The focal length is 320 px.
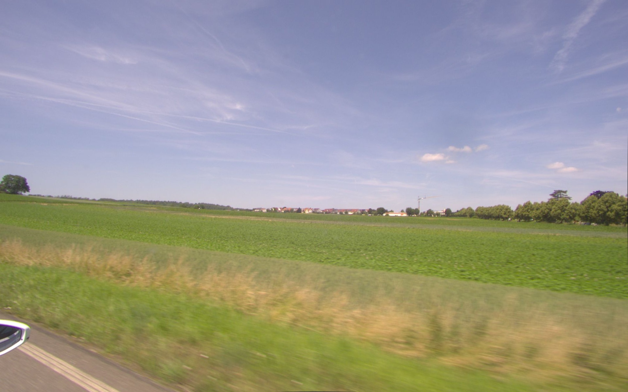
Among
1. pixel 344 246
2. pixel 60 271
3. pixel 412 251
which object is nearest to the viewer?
pixel 60 271

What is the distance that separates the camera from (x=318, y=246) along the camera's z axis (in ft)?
90.3

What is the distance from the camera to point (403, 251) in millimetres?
25479

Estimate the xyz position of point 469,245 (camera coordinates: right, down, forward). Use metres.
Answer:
(15.33, 4.11, 31.81)

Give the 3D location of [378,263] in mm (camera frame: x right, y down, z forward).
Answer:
(3622, 3329, 18054)

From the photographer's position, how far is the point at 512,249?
92.0 ft

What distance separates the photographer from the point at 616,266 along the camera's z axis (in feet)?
62.4

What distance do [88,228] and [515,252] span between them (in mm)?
43289

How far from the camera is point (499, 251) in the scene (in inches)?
1046

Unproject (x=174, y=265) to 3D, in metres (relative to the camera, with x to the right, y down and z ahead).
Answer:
(-5.87, 2.57, 13.43)

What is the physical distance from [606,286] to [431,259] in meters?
8.72

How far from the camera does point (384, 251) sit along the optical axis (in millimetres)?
25269

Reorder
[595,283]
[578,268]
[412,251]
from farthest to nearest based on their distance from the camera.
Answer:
1. [412,251]
2. [578,268]
3. [595,283]

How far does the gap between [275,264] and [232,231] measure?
25.6 m

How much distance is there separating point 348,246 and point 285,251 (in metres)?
7.21

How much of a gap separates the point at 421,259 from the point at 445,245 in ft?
38.2

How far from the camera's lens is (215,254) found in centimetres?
1852

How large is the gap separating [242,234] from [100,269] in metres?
28.9

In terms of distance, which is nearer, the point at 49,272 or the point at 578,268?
the point at 49,272

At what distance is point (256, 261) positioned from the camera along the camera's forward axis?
15865 mm

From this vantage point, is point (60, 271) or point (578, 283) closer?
point (60, 271)

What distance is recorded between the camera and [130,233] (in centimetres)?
3161

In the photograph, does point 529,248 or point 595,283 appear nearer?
point 595,283
